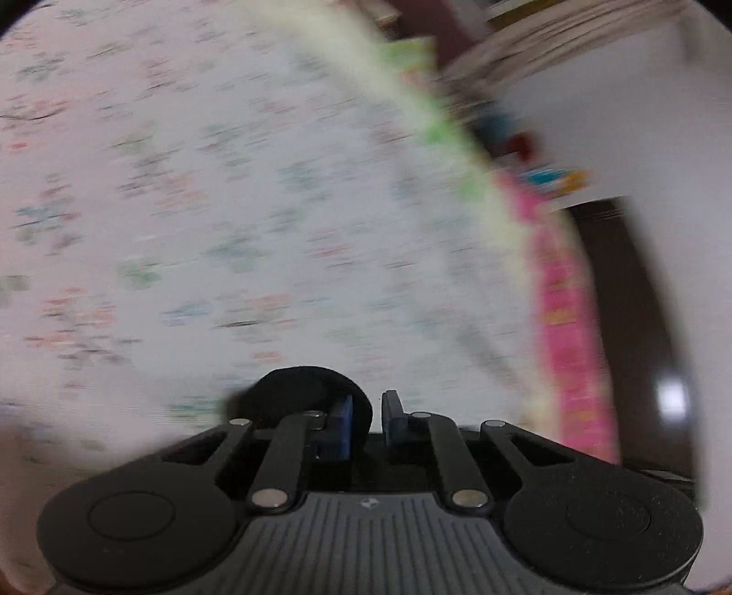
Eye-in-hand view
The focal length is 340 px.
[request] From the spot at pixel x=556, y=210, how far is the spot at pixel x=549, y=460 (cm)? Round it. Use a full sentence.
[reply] Between the spot at pixel x=556, y=210 and the spot at pixel x=549, y=460, the distance is 161 centimeters.
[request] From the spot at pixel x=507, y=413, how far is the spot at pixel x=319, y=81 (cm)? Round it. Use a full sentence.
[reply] Between the spot at pixel x=507, y=413 and the spot at pixel x=319, y=81, the distance is 55 centimeters.
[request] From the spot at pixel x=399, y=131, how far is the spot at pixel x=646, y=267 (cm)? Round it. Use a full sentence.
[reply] Between the spot at pixel x=399, y=131 and the spot at pixel x=646, y=267, the distance is 144 centimeters.
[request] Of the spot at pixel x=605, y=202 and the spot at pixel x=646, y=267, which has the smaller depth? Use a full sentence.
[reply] Between the spot at pixel x=646, y=267 and the spot at pixel x=605, y=202, the nearer to the camera turns out to be the spot at pixel x=646, y=267.
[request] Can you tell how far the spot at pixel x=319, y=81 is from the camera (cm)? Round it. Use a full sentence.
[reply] The z-distance from the camera to the spot at pixel x=319, y=81 is 33 centimeters.
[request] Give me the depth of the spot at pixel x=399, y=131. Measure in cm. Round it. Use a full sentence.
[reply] The camera sees the spot at pixel x=399, y=131 at a depth of 44 centimeters.
